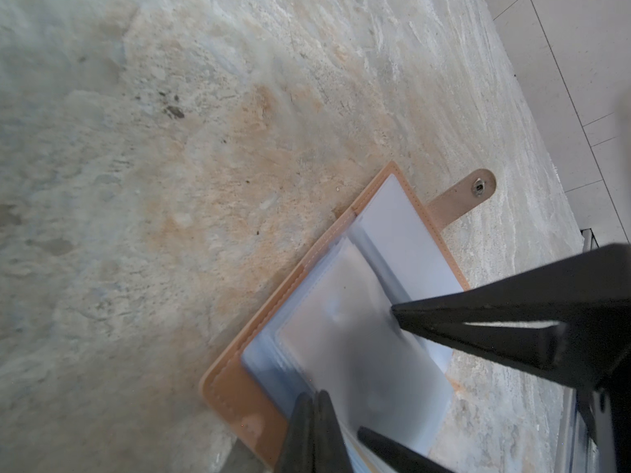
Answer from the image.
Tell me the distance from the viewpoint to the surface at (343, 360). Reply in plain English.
The surface at (343, 360) lies at roughly 112 mm from the camera.
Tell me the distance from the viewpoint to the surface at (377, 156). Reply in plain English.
The surface at (377, 156) lies at roughly 182 mm from the camera.
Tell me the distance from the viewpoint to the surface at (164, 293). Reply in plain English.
The surface at (164, 293) lies at roughly 89 mm from the camera.
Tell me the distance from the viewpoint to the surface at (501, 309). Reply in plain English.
The surface at (501, 309) lies at roughly 91 mm from the camera.
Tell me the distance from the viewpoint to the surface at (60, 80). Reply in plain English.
The surface at (60, 80) lies at roughly 88 mm from the camera.
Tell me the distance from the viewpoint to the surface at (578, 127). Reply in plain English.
The surface at (578, 127) lies at roughly 512 mm from the camera.
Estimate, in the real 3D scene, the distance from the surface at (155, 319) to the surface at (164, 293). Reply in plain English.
Going straight from the surface at (155, 319) to the surface at (164, 293) covers 8 mm.
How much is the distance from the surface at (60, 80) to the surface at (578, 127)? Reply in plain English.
Measured point to point, the surface at (60, 80) and the surface at (578, 127) are 713 mm apart.
